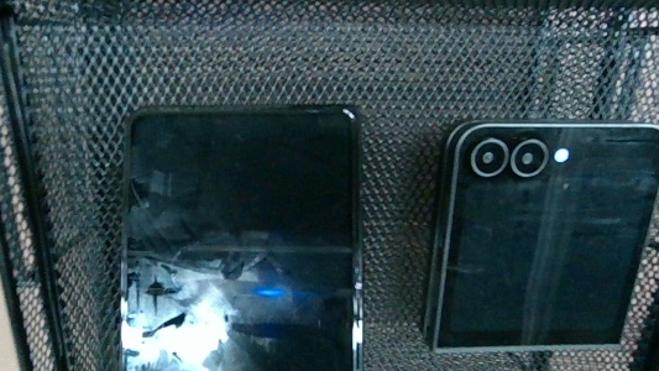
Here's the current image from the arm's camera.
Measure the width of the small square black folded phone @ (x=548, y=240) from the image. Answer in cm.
~7.1 centimetres.
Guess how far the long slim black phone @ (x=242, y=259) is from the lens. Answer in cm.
~14.3 centimetres.
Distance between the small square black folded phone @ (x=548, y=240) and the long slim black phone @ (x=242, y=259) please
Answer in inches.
~4.0 inches.
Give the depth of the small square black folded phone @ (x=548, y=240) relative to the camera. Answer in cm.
~15.9 centimetres.
